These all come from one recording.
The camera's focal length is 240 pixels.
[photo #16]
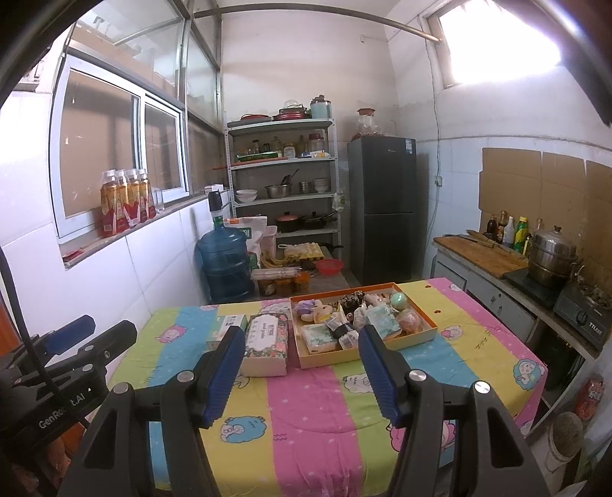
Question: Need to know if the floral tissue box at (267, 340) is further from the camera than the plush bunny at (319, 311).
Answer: no

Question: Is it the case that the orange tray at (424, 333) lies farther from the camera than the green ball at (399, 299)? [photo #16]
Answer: no

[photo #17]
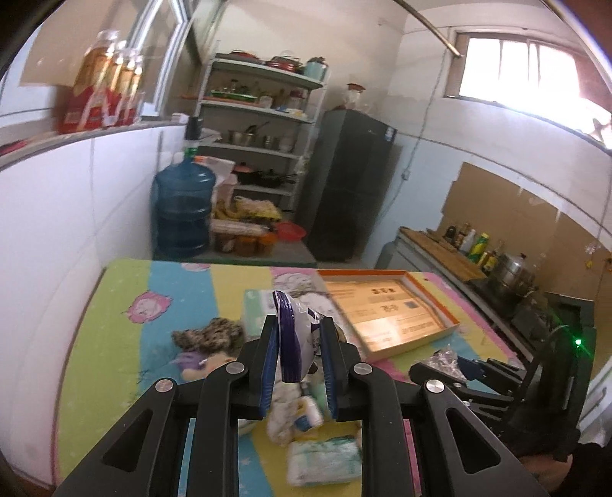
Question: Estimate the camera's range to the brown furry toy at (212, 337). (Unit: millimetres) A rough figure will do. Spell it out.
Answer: two hundred sixty-nine millimetres

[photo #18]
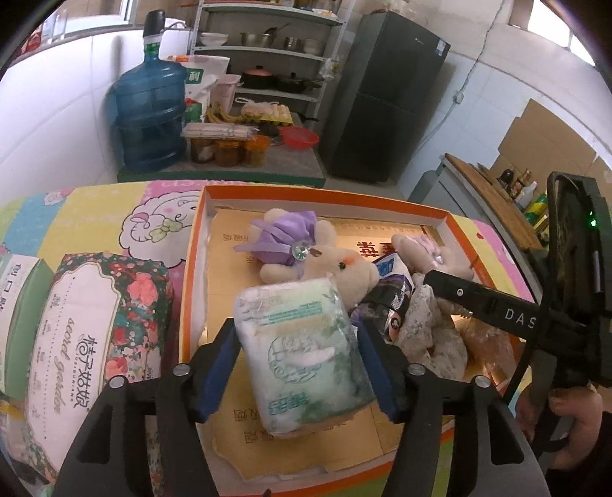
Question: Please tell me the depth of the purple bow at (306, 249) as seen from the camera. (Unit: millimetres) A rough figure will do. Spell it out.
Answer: one hundred sixty-nine millimetres

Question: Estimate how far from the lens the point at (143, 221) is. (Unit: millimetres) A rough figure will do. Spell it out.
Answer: one hundred eighty-eight millimetres

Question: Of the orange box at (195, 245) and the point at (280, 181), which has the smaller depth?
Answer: the orange box at (195, 245)

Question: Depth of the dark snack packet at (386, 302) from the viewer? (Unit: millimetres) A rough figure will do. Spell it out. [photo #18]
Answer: one hundred forty-nine millimetres

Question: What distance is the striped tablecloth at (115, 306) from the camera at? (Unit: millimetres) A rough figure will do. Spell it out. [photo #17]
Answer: three hundred millimetres

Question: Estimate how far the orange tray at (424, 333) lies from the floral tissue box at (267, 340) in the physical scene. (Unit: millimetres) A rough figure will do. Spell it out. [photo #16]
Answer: three hundred twenty-one millimetres

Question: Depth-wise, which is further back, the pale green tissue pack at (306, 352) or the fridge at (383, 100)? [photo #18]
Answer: the fridge

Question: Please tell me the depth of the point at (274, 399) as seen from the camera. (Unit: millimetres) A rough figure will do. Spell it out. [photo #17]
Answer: two hundred six millimetres

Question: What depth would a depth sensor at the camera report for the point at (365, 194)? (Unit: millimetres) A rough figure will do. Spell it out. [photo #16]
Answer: one thousand nine hundred seventy-nine millimetres

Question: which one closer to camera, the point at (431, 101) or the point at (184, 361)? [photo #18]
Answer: the point at (184, 361)

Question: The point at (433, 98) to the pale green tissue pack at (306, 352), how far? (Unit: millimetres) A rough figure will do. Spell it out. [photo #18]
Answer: two thousand one hundred seventy-six millimetres

